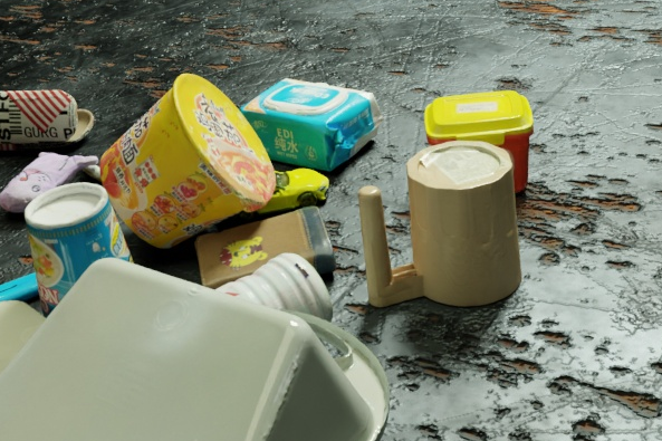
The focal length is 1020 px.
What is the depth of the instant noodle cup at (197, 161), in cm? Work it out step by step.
Opposite edges: (131, 230), (244, 117)
Physical size: about 14.5 cm
Size in pixels = sqrt((244 - 131)^2 + (230 - 117)^2) = 160 px
Depth = focal length * physical size / size in pixels = 1020 * 14.5 / 160 = 92.4 cm
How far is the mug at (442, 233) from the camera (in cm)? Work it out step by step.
Opposite edges: (447, 141), (448, 305)
Physical size: about 12.8 cm
Size in pixels = sqrt((448 - 447)^2 + (305 - 141)^2) = 164 px
Depth = focal length * physical size / size in pixels = 1020 * 12.8 / 164 = 79.6 cm
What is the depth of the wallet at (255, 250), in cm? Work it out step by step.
Opposite edges: (198, 264), (331, 242)
Physical size: about 11.6 cm
Size in pixels = sqrt((331 - 198)^2 + (264 - 242)^2) = 135 px
Depth = focal length * physical size / size in pixels = 1020 * 11.6 / 135 = 87.6 cm
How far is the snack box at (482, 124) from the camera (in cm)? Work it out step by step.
Opposite edges: (424, 127), (533, 127)
Physical size: about 9.8 cm
Size in pixels = 533 - 424 = 109 px
Depth = focal length * physical size / size in pixels = 1020 * 9.8 / 109 = 91.7 cm
